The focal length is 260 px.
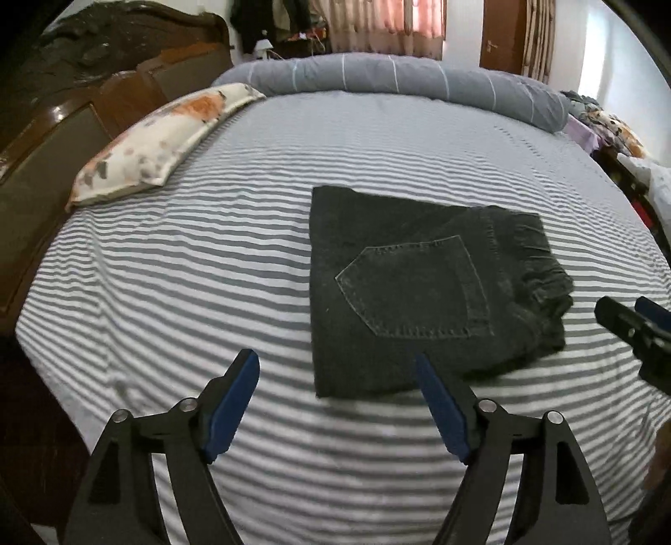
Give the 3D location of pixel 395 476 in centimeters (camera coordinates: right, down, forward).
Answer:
(4.5, 14.5, 15.3)

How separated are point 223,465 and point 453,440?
0.187 meters

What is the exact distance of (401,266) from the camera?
0.253 metres

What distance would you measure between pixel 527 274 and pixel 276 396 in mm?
298

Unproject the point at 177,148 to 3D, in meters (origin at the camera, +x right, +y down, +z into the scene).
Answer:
(-0.343, -0.295, 0.424)

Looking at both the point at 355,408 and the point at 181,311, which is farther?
the point at 181,311

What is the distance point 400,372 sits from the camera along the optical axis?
0.193 metres

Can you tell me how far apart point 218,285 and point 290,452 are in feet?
0.590

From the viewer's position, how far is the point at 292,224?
303 mm

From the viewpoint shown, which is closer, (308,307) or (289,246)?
(308,307)

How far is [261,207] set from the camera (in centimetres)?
32.7

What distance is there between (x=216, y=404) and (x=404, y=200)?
315mm

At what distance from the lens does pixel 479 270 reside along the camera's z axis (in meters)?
0.247

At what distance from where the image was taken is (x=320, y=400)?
19.0 centimetres

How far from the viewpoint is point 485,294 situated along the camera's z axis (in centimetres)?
23.4

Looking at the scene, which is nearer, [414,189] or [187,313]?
[187,313]

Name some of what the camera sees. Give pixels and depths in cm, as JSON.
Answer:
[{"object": "floral pillow", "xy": [164, 143], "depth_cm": 39.6}, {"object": "grey-and-white striped bed sheet", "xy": [210, 260], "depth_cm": 27.6}]

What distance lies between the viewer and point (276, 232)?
29.6cm
